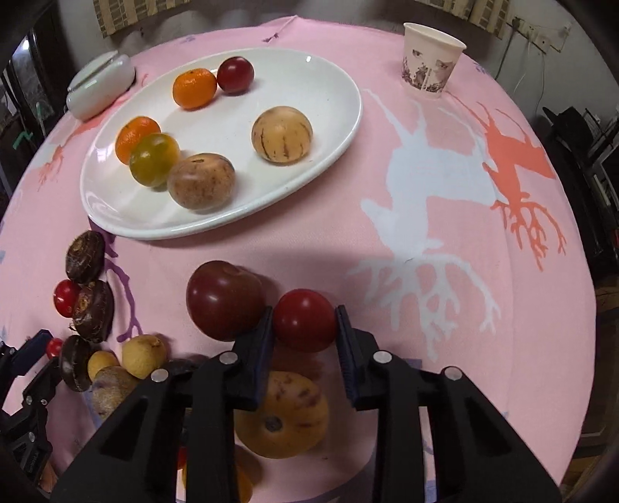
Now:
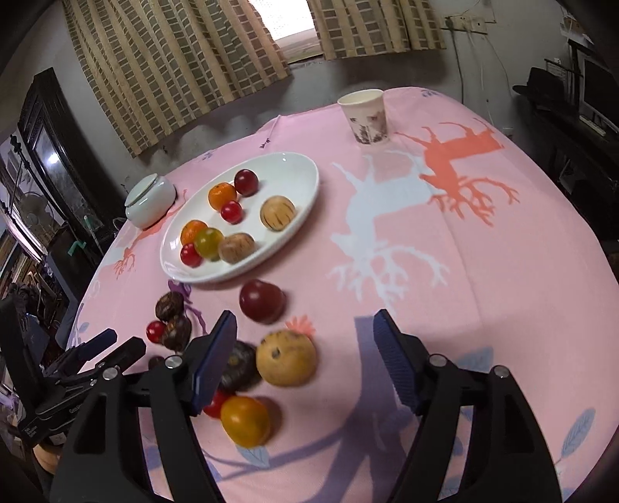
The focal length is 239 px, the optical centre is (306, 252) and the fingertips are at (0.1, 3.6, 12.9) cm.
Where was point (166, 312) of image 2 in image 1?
[79, 270]
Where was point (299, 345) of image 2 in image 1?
[316, 417]
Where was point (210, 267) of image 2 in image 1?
[149, 200]
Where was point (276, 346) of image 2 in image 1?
[277, 415]
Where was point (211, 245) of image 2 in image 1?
[156, 165]
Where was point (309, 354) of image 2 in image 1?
[325, 428]
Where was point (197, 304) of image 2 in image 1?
[123, 261]
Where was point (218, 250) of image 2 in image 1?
[167, 176]
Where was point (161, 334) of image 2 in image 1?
[73, 306]
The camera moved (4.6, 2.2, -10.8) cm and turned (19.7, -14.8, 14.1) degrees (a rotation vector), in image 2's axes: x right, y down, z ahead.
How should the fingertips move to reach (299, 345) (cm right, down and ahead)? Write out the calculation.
Same point in image 1: (316, 417)
Lens distortion: too large to triangulate
Estimated depth: about 15.8 cm
Right of the camera: about -0.5 cm
Down from the camera: about 6.5 cm
Offset = (right, down, depth) - fingertips = (-0.5, 6.5, 15.8) - (0.1, 3.6, 12.9) = (-0.6, 2.9, 2.9) cm
Between the fingers? no
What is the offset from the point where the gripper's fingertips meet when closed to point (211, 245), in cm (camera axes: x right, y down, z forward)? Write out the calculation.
Same point in image 1: (156, 165)
Lens distortion: too large to triangulate
Estimated depth: about 26.7 cm
Right of the camera: about -11.3 cm
Down from the camera: about -0.9 cm
Offset = (right, down, depth) - fingertips = (-11.3, -0.9, 26.7) - (0.1, 3.6, 12.9) = (-11.4, -4.5, 13.8) cm
Between the fingers? no
